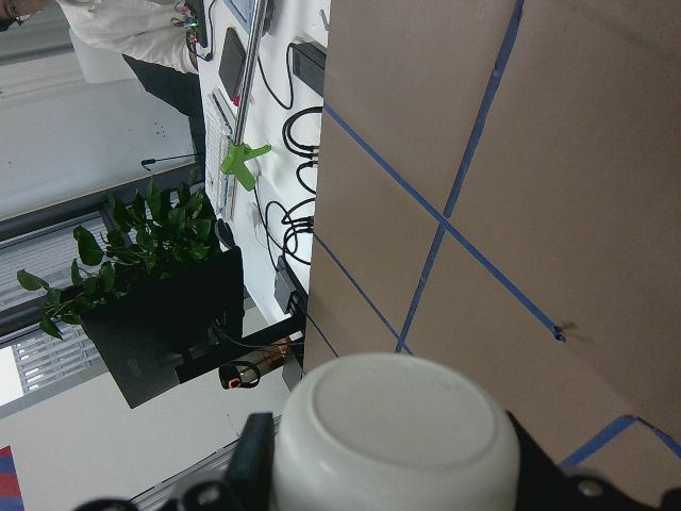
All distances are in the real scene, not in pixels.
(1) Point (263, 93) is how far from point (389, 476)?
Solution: 94.4 centimetres
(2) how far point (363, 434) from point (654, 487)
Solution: 42.6 centimetres
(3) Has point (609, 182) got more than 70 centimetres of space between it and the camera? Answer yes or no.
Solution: no
